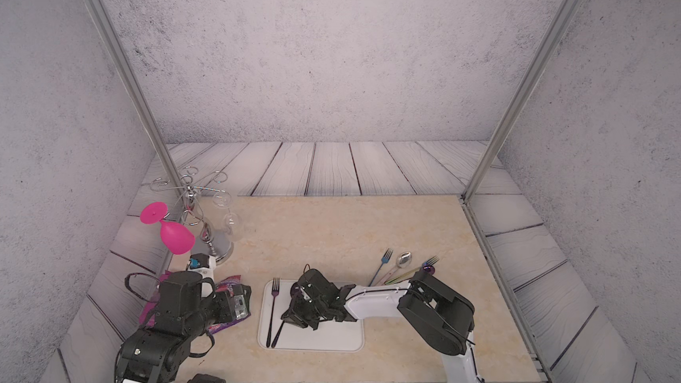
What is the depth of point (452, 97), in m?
0.956
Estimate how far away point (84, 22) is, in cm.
73.9
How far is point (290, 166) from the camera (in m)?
1.157
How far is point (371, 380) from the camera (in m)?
0.800
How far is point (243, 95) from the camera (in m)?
0.950
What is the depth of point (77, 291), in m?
0.697
